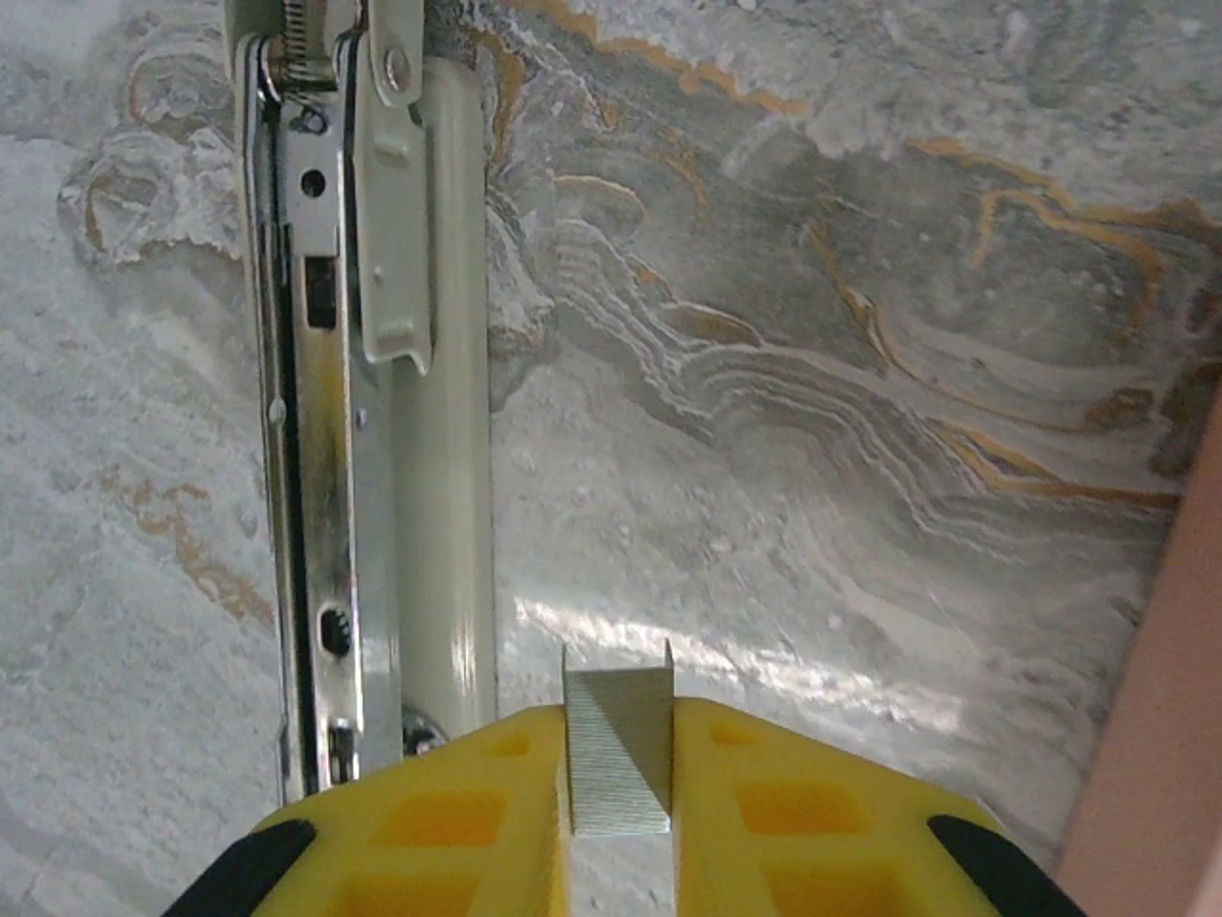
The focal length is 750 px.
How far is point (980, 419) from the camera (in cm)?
12.0
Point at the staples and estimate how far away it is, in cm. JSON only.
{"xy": [617, 723], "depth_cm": 9.0}
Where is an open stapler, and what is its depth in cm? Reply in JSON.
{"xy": [363, 383], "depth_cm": 11.3}
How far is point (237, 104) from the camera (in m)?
0.106
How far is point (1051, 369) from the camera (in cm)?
11.6
